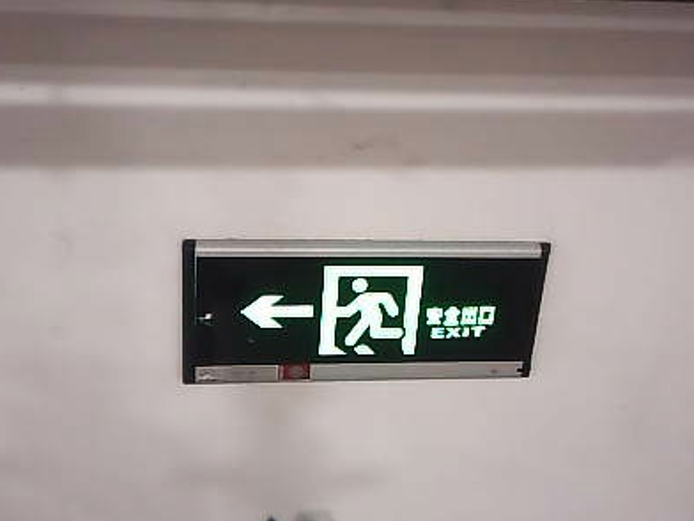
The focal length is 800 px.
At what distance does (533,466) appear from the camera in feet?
3.07

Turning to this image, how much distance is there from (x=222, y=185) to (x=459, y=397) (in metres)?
0.35

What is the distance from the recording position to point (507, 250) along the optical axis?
0.80 metres

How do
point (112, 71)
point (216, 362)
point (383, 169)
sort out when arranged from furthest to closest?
point (216, 362) > point (383, 169) > point (112, 71)

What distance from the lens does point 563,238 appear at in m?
0.80

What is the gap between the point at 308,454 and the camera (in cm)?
89.6

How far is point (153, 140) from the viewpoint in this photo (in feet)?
2.39

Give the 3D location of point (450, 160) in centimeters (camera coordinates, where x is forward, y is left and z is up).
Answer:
(75.6, -9.8, 9.5)

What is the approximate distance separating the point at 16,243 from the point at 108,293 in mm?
95

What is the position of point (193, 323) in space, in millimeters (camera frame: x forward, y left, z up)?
(813, 154, -63)

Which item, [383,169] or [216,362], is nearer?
[383,169]

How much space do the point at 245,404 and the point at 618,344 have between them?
1.325ft

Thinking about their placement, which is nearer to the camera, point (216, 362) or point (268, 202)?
point (268, 202)

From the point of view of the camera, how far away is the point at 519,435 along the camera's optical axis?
0.91 metres

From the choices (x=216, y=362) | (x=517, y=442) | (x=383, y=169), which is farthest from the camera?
(x=517, y=442)

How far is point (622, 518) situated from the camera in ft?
3.23

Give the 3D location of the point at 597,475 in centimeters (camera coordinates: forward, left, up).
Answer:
(95.0, -29.2, -25.0)

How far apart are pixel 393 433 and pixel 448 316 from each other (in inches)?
5.95

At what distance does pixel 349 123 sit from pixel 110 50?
21.6 cm

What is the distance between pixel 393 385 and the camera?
869 mm

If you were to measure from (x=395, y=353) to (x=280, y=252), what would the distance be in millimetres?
175

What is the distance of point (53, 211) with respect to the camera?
0.75 meters

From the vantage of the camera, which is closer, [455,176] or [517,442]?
[455,176]
